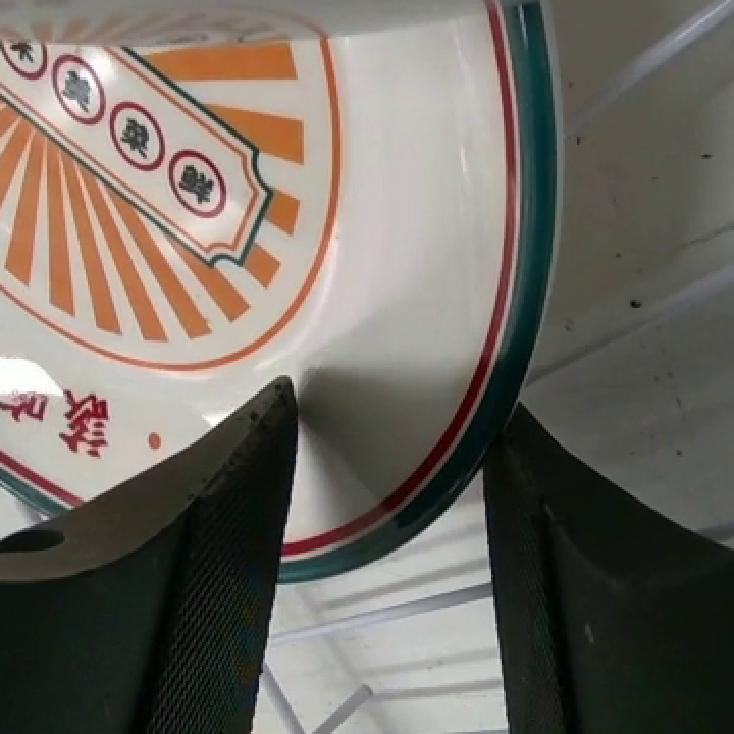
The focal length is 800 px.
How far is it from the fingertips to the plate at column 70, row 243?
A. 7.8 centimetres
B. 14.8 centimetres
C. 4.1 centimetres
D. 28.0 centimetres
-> A. 7.8 centimetres
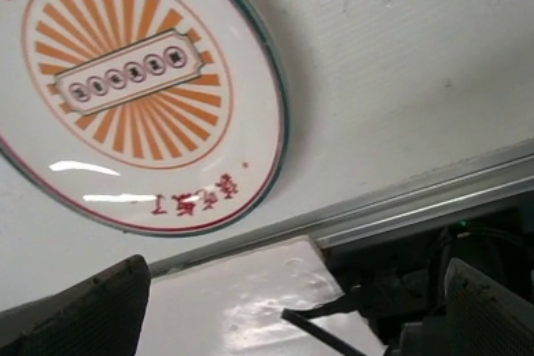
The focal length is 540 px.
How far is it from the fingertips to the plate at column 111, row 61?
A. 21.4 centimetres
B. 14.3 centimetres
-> A. 21.4 centimetres
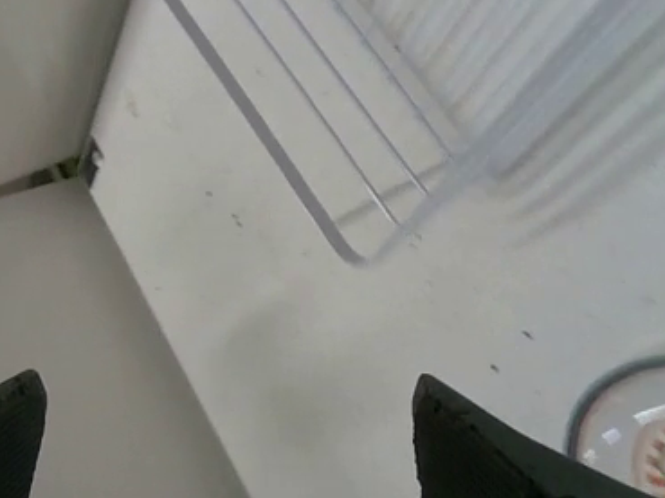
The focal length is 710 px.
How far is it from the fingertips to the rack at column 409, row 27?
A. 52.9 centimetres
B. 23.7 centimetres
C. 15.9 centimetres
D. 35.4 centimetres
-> D. 35.4 centimetres
